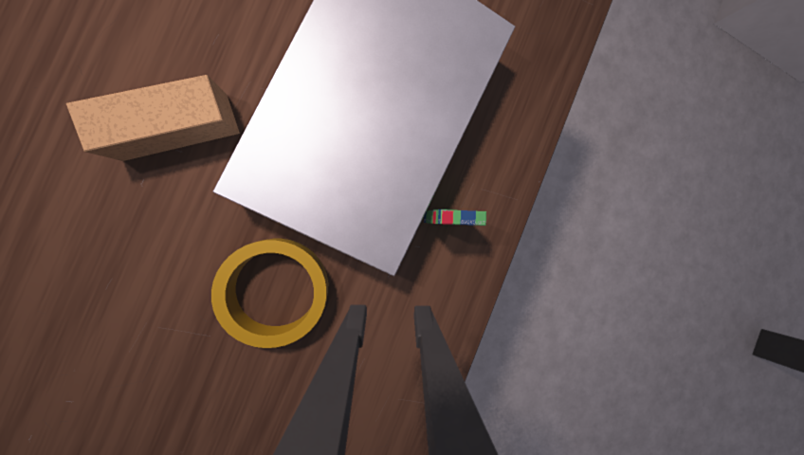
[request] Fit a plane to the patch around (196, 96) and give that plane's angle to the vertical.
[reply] 90 deg.
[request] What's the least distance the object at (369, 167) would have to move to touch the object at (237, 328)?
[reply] 0.6 inches.
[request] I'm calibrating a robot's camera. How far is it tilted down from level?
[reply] 80 deg.
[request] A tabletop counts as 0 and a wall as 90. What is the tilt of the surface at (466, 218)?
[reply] 0 deg.
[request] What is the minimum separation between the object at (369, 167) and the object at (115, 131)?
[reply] 0.9 inches.
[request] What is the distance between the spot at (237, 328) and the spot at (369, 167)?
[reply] 7.3 inches.
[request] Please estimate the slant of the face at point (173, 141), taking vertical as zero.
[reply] 0 deg.
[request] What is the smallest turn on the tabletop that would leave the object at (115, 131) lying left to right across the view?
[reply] 17 deg.
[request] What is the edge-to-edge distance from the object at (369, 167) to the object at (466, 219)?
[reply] 0.4 inches.
